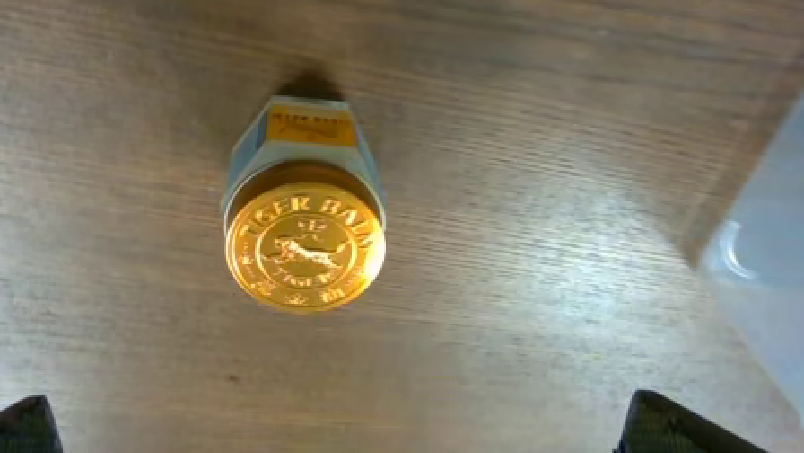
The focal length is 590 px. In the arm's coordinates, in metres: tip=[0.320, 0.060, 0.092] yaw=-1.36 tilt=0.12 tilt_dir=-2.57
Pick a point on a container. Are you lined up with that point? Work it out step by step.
Container: at (302, 202)
Spot straight below the gripper: (334, 246)
Error right in the picture ~ -0.007 m
Error up in the picture ~ 0.012 m
Picture right, in the arm's axes = (cos(yaw), sin(yaw)) = (cos(-1.36), sin(-1.36)) = (0.209, -0.978)
Picture up, in the arm's axes = (-sin(yaw), cos(yaw)) = (0.978, 0.209)
Move = error right * picture right + error up * picture up = -0.007 * (0.209, -0.978) + 0.012 * (0.978, 0.209) = (0.010, 0.009) m
Target = tip + move = (0.320, 0.060) + (0.010, 0.009) = (0.330, 0.069) m
Distance to move = sqrt(0.010**2 + 0.009**2) = 0.013 m
Lined up (within 0.02 m)? 0.013 < 0.02, so yes
